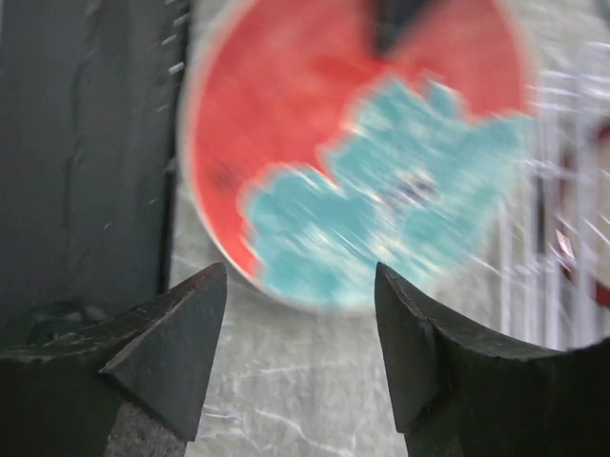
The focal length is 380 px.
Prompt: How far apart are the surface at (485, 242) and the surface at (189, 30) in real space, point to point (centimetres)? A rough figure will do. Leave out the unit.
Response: 35

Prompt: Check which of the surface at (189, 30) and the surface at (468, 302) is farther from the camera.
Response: surface at (468, 302)

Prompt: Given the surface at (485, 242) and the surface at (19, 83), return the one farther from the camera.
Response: surface at (485, 242)

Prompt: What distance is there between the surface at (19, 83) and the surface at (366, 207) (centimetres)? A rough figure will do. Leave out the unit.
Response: 25

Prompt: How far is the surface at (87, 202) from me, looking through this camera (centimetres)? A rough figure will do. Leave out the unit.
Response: 27

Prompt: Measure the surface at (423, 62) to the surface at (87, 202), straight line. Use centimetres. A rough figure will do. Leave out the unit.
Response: 25

